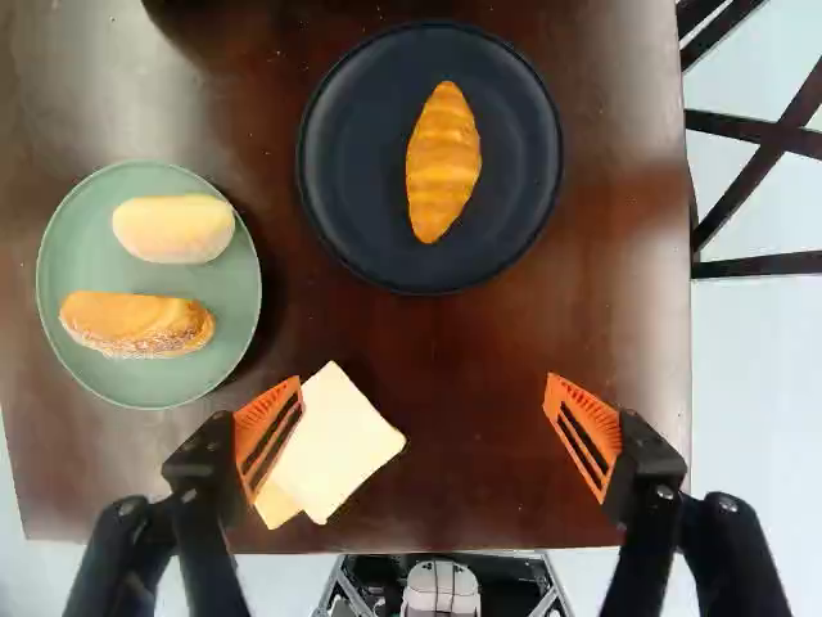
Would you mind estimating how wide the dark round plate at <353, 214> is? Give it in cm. 25.4
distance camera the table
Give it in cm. 31.5
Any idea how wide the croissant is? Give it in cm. 6.6
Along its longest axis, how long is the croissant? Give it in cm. 13.4
